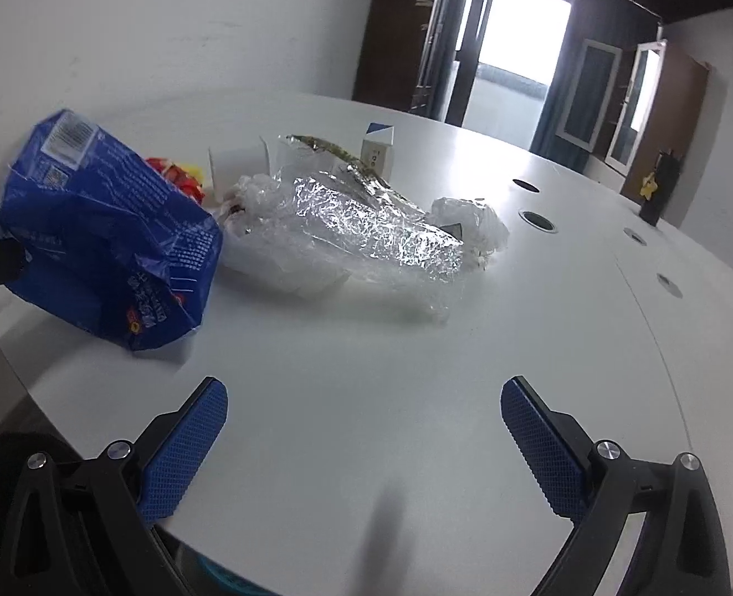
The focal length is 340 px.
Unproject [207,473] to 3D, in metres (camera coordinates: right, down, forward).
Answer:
(-0.071, 0.079, 0.127)

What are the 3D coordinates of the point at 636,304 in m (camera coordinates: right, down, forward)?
(0.329, 0.010, 0.321)

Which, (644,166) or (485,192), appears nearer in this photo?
(485,192)

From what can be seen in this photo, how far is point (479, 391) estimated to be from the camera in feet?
0.64

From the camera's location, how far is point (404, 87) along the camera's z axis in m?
2.04

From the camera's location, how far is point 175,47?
73.5 cm

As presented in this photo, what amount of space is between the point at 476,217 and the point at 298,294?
0.561ft

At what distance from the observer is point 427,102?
8.348 ft

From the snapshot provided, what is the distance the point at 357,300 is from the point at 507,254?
19.2 centimetres

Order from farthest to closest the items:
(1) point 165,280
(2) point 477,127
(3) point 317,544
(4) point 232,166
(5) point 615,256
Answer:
(2) point 477,127, (5) point 615,256, (4) point 232,166, (1) point 165,280, (3) point 317,544

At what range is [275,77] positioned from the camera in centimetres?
130.1

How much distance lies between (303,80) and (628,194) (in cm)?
209.7

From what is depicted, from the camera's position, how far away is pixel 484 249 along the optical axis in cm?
30.6

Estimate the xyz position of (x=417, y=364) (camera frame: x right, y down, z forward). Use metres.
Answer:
(0.031, 0.040, 0.204)

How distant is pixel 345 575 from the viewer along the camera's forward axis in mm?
105

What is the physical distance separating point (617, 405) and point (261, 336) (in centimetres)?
25.7

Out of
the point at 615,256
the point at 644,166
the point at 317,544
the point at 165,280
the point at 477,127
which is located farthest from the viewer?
the point at 477,127

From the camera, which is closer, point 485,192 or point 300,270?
point 300,270

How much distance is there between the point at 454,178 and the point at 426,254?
0.34 m

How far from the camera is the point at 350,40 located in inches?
68.52

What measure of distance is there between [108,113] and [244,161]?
2.625 ft

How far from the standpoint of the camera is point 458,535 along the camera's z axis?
4.86 inches
